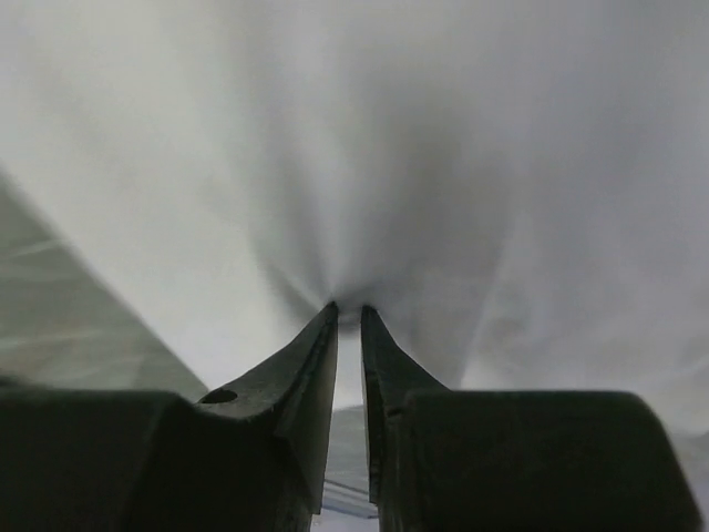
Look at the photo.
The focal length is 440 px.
Question: Please identify which of the cloth at (366, 144) and pixel (73, 401) is nearest the camera.
Answer: Pixel (73, 401)

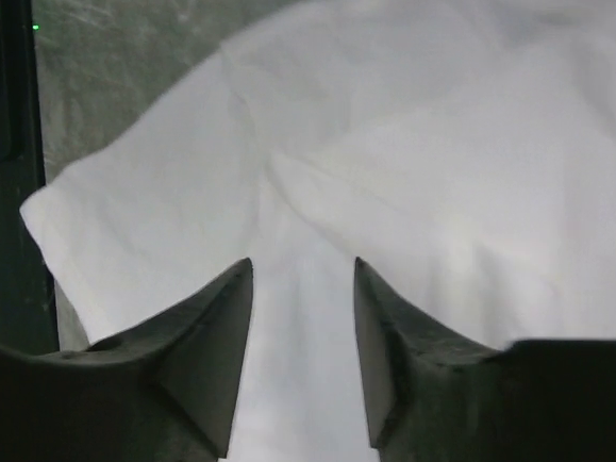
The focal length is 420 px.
Question: Please identify which of pixel (568, 136) and pixel (259, 265) is nearest the camera.
Answer: Pixel (568, 136)

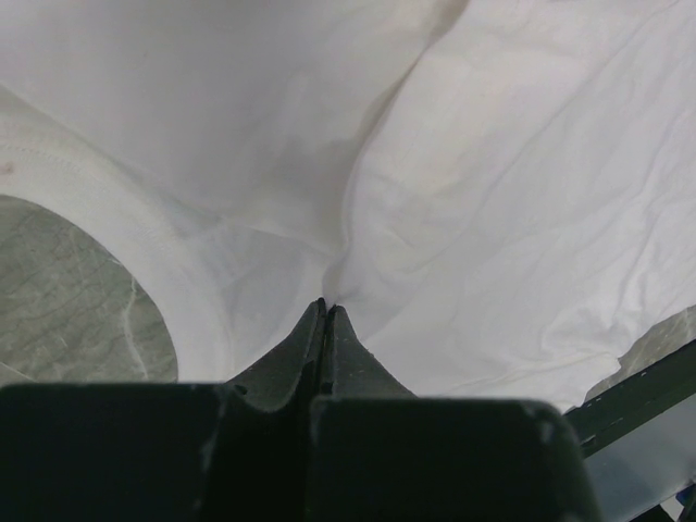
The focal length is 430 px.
Question: Please identify which of the cloth at (457, 197) and pixel (614, 501) is nearest the camera.
Answer: The cloth at (457, 197)

